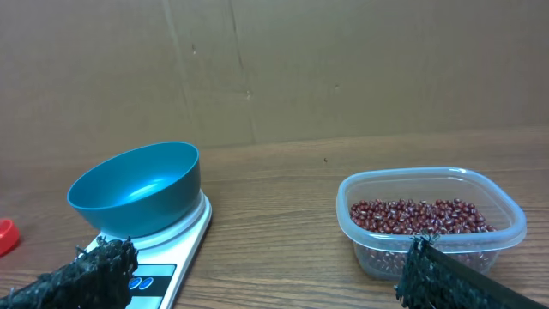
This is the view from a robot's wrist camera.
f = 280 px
Which way, left or right, is the correct direction to pan the camera to centre the white scale at column 164, row 258? Format: JSON
Answer:
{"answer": "left"}
Pushing the white scale at column 164, row 258 from its left side in the image, would it travel toward the middle or the edge of the photo? Format: JSON
Answer:
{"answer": "the middle"}
